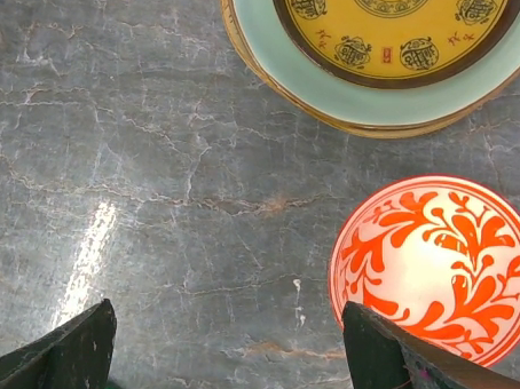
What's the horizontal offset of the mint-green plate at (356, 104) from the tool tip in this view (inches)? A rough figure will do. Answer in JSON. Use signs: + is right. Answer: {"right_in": 3}
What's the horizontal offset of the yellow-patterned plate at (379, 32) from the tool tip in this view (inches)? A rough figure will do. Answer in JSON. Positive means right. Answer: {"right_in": 4}
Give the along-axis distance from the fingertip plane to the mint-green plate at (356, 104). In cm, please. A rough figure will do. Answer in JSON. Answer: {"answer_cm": 16}
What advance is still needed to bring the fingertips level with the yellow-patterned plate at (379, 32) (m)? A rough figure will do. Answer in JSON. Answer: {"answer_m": 0.20}
